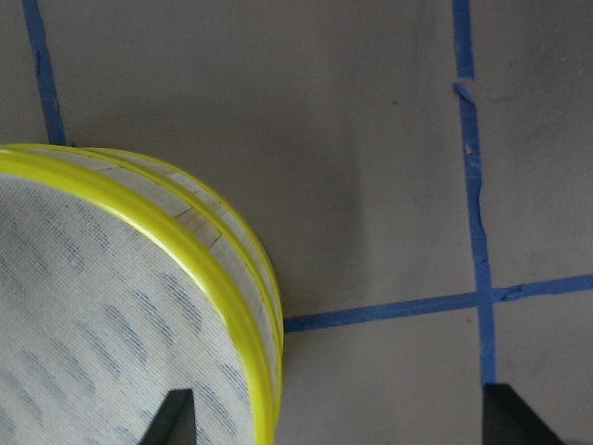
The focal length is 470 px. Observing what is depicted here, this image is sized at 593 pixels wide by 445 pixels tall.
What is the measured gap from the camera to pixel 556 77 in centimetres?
27.7

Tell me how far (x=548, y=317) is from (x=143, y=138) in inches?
10.79

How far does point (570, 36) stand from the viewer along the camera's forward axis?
0.27 metres

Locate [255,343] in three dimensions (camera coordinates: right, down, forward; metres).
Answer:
(-0.015, 0.045, 0.175)

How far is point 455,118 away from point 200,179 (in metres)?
0.16

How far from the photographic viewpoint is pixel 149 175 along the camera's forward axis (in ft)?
0.67

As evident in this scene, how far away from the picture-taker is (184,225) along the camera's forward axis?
17.5 centimetres

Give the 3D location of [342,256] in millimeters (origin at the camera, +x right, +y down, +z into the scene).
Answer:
(28, 21, 292)

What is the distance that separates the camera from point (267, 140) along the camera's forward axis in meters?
0.28

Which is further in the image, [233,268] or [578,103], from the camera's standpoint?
[578,103]

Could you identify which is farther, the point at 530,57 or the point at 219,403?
the point at 530,57

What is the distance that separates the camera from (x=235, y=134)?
0.922 ft

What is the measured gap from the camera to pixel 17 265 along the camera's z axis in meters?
0.20

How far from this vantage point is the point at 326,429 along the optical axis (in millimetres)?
310

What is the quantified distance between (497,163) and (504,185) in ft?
0.05

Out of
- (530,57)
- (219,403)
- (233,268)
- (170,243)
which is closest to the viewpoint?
(170,243)

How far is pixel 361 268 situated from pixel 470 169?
8.8 centimetres

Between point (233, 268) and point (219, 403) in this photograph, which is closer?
point (233, 268)

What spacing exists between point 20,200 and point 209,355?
99mm

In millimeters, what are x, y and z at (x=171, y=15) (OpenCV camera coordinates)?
(-71, -118, 271)

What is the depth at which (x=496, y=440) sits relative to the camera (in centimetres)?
13.5

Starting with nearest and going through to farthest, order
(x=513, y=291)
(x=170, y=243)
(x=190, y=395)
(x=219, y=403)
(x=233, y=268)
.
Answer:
1. (x=190, y=395)
2. (x=170, y=243)
3. (x=233, y=268)
4. (x=219, y=403)
5. (x=513, y=291)

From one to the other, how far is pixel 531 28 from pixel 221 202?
205 millimetres
